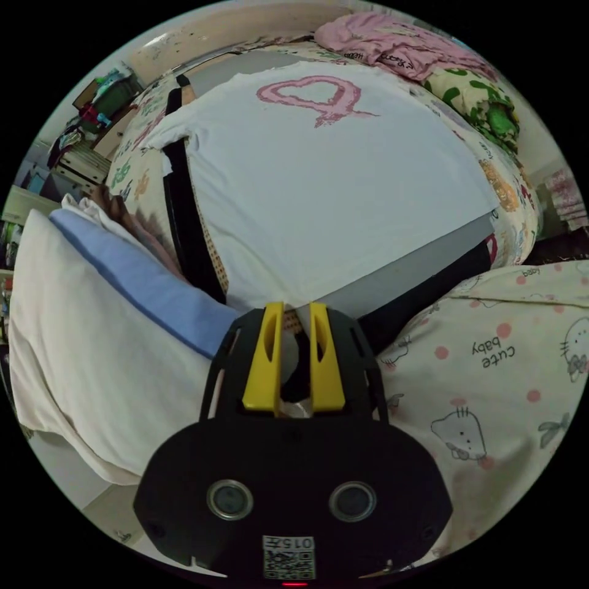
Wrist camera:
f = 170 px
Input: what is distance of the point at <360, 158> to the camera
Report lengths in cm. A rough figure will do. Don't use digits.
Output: Twenty-four centimetres
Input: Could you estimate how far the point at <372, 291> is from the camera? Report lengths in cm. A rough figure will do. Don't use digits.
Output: Twenty-five centimetres
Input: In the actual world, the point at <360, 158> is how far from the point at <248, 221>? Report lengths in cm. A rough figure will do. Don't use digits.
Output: Twenty-four centimetres
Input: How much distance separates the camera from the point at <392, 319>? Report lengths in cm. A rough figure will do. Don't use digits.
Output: Twenty-five centimetres
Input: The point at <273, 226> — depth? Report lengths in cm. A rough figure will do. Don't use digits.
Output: Twenty-six centimetres
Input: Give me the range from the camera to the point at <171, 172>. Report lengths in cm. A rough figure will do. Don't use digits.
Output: Twenty-seven centimetres
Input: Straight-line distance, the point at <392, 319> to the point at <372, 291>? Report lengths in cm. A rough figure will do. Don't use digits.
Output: Six centimetres
